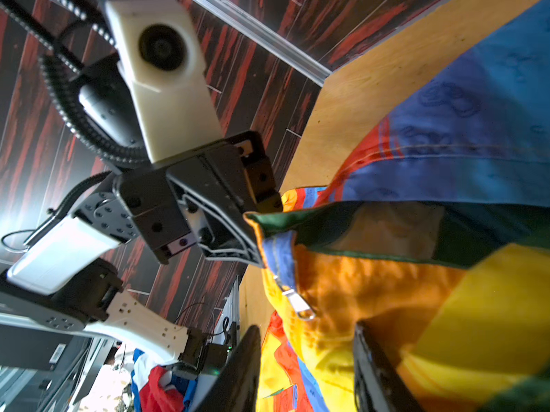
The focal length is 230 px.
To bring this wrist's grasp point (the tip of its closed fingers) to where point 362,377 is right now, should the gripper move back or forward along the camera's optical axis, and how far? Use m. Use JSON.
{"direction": "back", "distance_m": 0.025}

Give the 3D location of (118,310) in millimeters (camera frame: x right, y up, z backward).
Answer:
(-266, -168, -429)

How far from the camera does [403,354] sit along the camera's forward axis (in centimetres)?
7.8

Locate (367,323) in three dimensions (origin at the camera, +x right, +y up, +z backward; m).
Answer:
(0.037, -0.043, -0.087)

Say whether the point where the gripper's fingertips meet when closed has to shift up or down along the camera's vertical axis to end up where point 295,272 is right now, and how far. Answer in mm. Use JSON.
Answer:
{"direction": "up", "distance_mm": 24}

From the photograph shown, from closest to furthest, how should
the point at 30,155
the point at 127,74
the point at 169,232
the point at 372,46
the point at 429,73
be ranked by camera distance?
the point at 127,74
the point at 169,232
the point at 429,73
the point at 372,46
the point at 30,155

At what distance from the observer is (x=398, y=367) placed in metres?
0.078

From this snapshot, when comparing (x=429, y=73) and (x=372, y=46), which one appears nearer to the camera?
(x=429, y=73)

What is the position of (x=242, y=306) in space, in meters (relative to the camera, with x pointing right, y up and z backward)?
(-0.092, -0.275, -0.694)

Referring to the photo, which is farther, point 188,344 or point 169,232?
point 188,344

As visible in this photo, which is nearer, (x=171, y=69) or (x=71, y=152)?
(x=171, y=69)

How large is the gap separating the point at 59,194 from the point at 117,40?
80.0 centimetres

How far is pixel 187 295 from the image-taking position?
0.884 metres

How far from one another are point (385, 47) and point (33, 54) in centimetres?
81.9

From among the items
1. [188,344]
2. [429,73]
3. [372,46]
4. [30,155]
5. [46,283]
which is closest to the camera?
[429,73]

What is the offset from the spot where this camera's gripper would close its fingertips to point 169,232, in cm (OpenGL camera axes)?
(-8.1, 3.3, -6.9)

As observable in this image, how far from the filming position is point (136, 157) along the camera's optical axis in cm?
15.8

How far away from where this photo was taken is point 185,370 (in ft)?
1.776

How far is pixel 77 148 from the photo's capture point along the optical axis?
0.691 meters

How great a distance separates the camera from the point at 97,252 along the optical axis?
307 mm

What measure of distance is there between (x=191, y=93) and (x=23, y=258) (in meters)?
0.327

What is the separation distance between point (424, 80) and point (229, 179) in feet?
0.903

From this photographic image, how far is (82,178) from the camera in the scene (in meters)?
0.710

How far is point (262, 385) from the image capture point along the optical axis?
1.195 ft

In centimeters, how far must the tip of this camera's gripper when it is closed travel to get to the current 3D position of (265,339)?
34.3

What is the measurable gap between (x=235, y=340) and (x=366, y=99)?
24.64 inches

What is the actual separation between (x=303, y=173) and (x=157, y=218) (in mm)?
451
